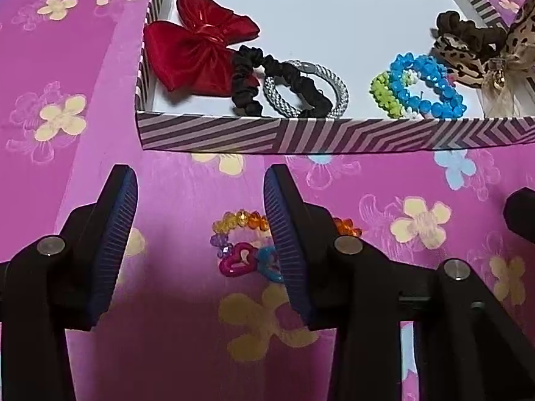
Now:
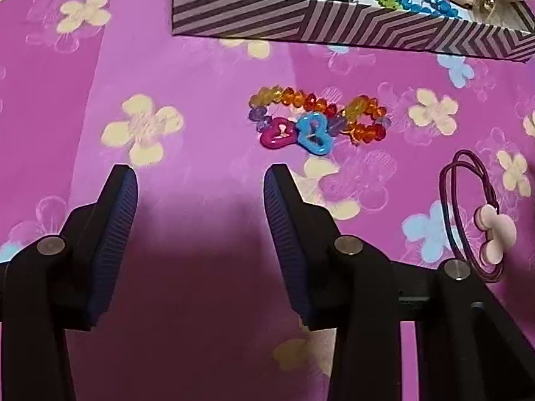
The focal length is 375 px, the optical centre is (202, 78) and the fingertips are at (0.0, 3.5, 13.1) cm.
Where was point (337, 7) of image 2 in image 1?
[313, 124]
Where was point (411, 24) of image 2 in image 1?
[401, 130]
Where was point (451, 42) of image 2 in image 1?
[450, 139]
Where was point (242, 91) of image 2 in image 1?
[207, 214]
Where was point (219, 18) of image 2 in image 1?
[187, 137]
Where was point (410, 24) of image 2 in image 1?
[400, 130]
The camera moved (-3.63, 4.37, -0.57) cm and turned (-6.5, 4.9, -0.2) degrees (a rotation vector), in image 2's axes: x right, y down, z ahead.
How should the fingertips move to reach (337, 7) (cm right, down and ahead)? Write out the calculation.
In image 1: (313, 124)
Lens distortion: too large to triangulate
Depth by eye ≈ 20.5 cm
Right of the camera ≈ 7.9 cm
Down from the camera ≈ -4.1 cm
Offset = (right, down, depth) − fingertips = (7.9, -4.1, 20.5) − (0.0, 3.5, 13.1) = (7.9, -7.6, 7.4) cm
Would the fingertips close on that exact spot? no
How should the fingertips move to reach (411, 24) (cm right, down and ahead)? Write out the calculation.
In image 1: (401, 130)
Lens distortion: too large to triangulate
Depth by eye ≈ 21.6 cm
Right of the camera ≈ 13.7 cm
Down from the camera ≈ -3.5 cm
Offset = (right, down, depth) − fingertips = (13.7, -3.5, 21.6) − (0.0, 3.5, 13.1) = (13.7, -7.0, 8.5) cm
Would the fingertips close on that exact spot? no
